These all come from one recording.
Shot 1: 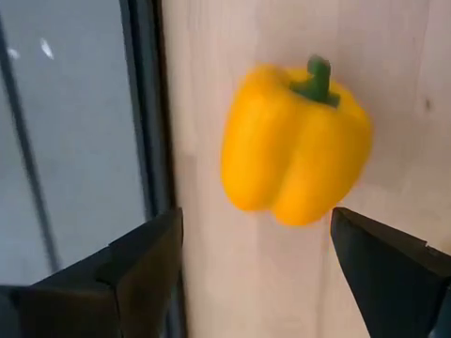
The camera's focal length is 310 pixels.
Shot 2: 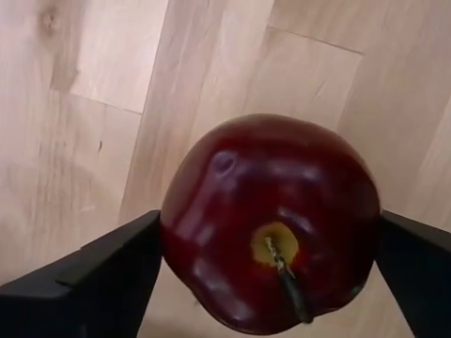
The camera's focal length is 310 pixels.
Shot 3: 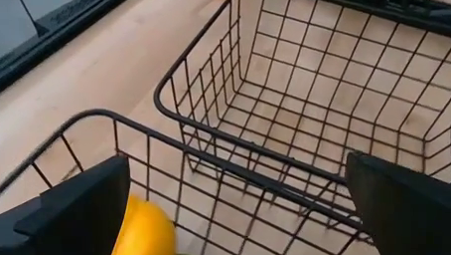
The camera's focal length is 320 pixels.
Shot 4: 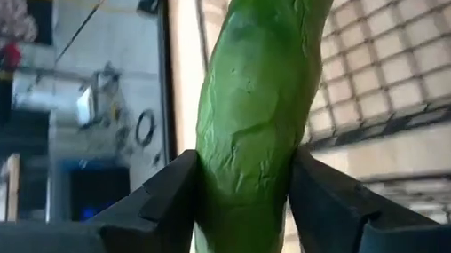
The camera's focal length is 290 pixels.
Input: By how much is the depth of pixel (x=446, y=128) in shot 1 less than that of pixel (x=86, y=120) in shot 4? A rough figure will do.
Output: 116 in
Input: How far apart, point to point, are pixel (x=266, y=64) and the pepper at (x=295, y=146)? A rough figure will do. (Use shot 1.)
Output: 3 in
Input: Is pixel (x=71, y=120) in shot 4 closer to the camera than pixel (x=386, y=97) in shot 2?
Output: no
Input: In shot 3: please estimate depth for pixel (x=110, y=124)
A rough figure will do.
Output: 15 in
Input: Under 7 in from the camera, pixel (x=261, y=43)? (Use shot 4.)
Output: yes
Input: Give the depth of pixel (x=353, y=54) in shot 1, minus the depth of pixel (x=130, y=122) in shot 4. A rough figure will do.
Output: -99 in
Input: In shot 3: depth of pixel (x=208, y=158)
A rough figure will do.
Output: 8 in
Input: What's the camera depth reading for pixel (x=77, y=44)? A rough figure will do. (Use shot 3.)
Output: 18 in
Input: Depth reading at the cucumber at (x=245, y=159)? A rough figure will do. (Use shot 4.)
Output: 4 in
